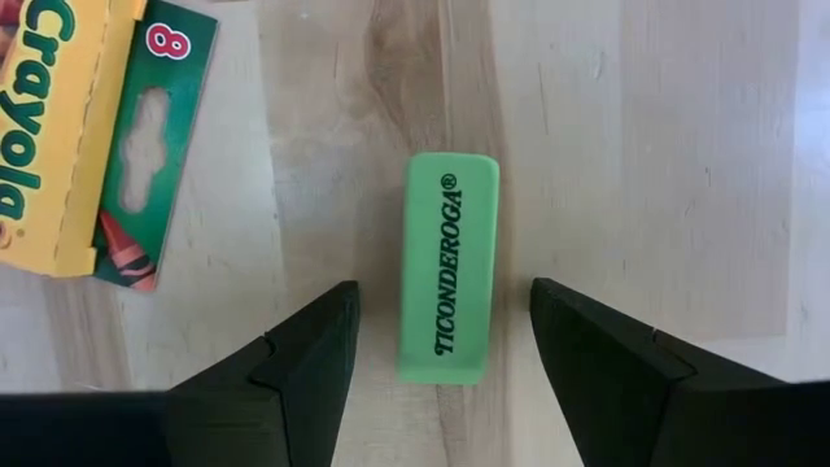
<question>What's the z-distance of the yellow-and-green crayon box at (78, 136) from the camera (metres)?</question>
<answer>0.09</answer>
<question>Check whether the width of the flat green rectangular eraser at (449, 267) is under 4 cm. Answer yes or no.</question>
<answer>Yes.</answer>
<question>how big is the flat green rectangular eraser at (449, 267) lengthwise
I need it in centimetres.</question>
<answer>6</answer>
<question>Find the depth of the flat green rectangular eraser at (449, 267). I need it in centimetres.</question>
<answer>10</answer>
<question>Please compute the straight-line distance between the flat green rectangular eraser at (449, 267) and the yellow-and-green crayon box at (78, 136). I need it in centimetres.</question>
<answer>9</answer>
